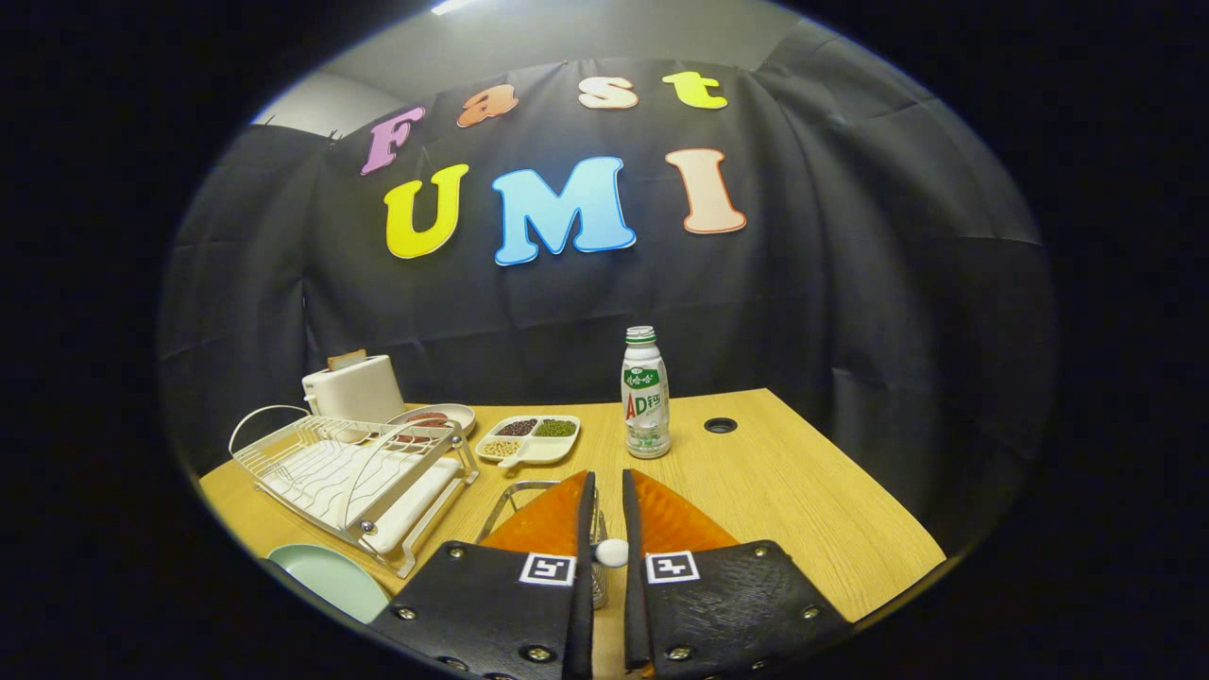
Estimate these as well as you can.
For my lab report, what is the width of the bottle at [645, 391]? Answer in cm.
6.0 centimeters
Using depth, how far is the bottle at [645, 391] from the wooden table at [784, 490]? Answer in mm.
221 millimeters
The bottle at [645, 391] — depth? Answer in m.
0.381 meters
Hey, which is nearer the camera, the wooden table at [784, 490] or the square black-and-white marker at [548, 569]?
the square black-and-white marker
